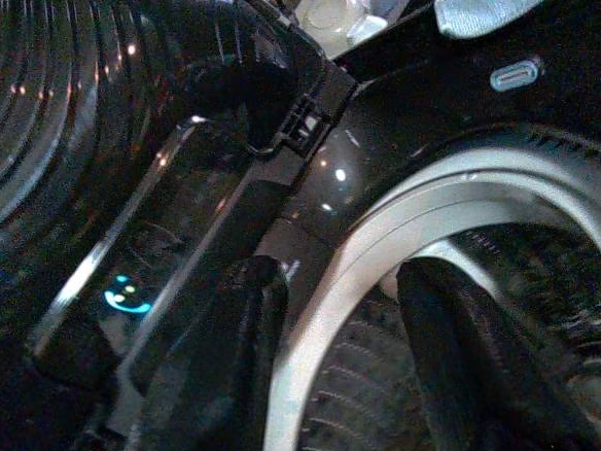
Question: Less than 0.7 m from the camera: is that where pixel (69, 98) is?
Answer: Yes.

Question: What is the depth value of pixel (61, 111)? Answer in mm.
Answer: 299 mm.

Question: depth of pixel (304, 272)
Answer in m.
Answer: 0.396 m.

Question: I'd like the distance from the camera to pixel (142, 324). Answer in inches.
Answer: 13.0 in.

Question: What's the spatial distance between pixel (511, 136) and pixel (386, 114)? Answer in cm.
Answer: 10.8 cm.

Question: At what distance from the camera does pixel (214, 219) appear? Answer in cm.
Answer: 35.0 cm.

